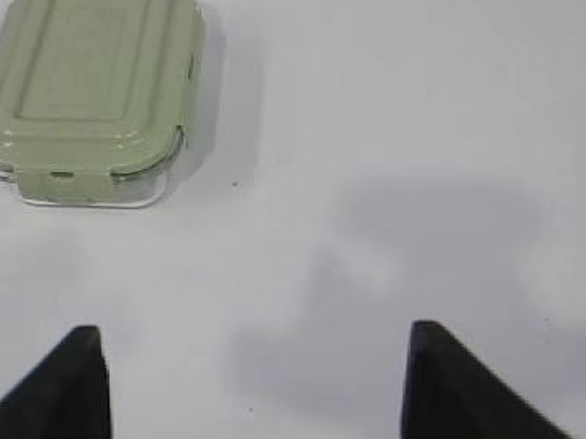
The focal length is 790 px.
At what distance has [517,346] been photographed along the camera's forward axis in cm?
37.6

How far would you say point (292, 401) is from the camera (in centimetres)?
35.7

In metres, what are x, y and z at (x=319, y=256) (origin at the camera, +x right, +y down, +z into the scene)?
(0.013, 0.019, 0.401)

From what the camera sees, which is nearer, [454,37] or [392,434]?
[392,434]

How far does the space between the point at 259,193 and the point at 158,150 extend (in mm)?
73

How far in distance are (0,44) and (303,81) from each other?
17.0 cm

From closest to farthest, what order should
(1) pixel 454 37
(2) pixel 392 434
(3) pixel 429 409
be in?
(3) pixel 429 409
(2) pixel 392 434
(1) pixel 454 37

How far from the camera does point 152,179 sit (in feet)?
1.266

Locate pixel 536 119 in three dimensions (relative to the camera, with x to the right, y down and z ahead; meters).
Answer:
(0.138, -0.057, 0.455)

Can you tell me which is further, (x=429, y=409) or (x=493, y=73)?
(x=493, y=73)

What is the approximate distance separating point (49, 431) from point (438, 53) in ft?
1.409

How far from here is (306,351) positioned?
0.371m

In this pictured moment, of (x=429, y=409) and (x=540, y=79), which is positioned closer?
(x=429, y=409)

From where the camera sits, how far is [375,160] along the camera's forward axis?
43.6 cm

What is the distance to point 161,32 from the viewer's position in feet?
1.316

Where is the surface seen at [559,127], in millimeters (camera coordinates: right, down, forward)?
(149, -52, 451)

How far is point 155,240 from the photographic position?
40.4 centimetres

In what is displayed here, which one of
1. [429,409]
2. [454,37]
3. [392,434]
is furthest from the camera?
[454,37]

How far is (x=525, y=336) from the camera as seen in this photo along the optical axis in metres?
0.379

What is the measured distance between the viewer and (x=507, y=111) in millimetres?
458

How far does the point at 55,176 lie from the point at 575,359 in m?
0.258

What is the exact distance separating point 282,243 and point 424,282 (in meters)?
0.073

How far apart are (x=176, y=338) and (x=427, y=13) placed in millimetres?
267
